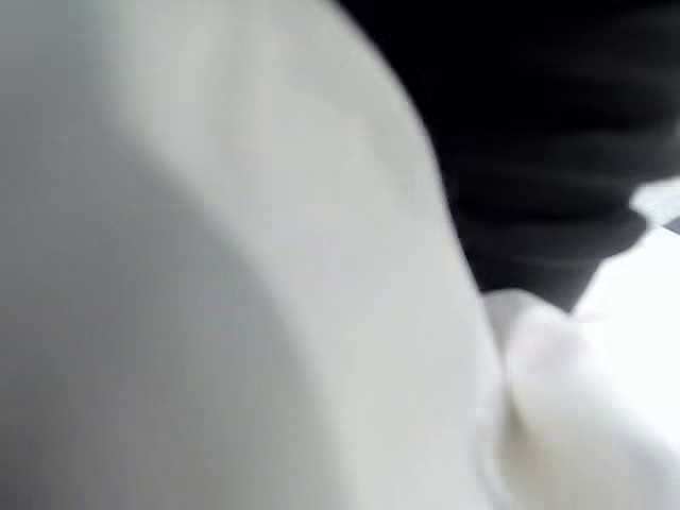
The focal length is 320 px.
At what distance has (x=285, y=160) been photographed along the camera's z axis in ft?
0.20

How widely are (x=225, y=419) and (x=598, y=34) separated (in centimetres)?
8.3

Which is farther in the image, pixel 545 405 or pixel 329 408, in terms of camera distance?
pixel 545 405

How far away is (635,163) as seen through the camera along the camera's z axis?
0.08 metres

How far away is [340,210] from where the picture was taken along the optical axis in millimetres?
75

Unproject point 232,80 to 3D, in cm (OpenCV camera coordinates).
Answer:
(-1.9, -3.0, 5.2)

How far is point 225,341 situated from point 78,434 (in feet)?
0.06

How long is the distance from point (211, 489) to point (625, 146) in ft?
0.45

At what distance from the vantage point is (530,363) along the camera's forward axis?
0.12 metres

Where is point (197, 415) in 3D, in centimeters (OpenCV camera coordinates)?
(-1.9, 1.9, 4.0)

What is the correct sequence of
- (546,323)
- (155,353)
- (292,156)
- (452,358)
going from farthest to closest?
(546,323)
(452,358)
(292,156)
(155,353)

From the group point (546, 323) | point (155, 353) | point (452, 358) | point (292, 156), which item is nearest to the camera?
point (155, 353)

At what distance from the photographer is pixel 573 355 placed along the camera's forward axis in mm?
100

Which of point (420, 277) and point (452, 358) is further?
point (452, 358)

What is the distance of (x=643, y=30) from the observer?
5.3cm

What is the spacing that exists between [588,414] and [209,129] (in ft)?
0.32

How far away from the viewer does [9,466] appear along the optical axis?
0.129 ft

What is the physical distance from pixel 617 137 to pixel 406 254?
9.0 cm

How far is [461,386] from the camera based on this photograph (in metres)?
0.09

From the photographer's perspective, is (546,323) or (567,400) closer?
(567,400)

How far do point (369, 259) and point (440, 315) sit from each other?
3.2 cm

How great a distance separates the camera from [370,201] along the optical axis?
0.08 meters

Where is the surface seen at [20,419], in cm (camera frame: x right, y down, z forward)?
(-3.9, 1.8, 3.7)
